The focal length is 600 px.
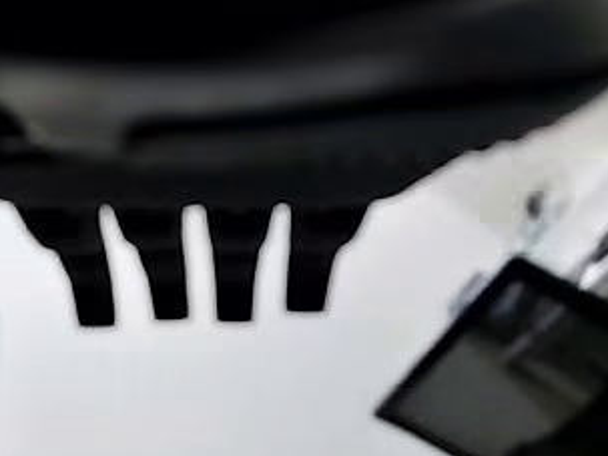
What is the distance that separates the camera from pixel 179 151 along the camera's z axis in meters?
0.066

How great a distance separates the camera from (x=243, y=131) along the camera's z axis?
0.064 m

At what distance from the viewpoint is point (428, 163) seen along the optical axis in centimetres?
7.4

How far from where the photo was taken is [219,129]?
0.206 feet

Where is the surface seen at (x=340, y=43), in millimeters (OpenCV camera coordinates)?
(3, -16, 57)

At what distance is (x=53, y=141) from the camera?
6.3 cm

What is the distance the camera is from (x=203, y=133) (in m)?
0.063

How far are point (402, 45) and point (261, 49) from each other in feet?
0.040

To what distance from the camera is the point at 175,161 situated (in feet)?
0.221

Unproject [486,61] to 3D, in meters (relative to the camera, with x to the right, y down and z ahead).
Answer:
(0.016, -0.015, 0.062)

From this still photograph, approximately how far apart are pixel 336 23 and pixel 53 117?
0.091 feet

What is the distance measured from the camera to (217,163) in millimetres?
69

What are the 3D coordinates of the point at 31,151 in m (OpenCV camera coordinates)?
(-0.029, -0.008, 0.064)

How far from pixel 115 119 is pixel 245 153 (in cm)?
1.4

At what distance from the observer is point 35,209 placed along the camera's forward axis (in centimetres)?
9.4

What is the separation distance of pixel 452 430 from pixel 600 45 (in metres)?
0.896
